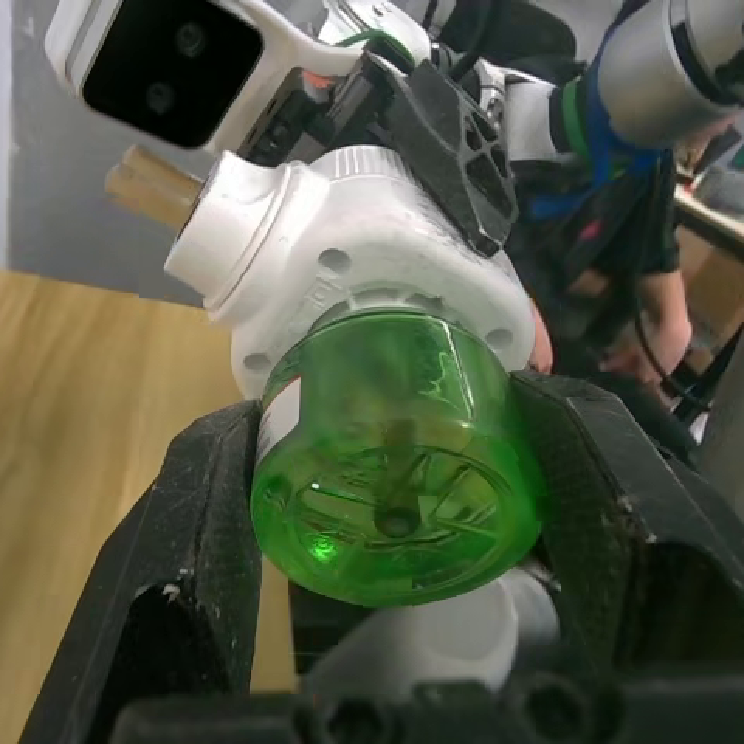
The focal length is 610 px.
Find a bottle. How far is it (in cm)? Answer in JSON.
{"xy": [386, 465], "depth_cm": 8.3}
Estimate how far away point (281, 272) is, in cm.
11.0
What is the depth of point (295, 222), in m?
0.11
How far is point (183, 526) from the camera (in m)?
0.07
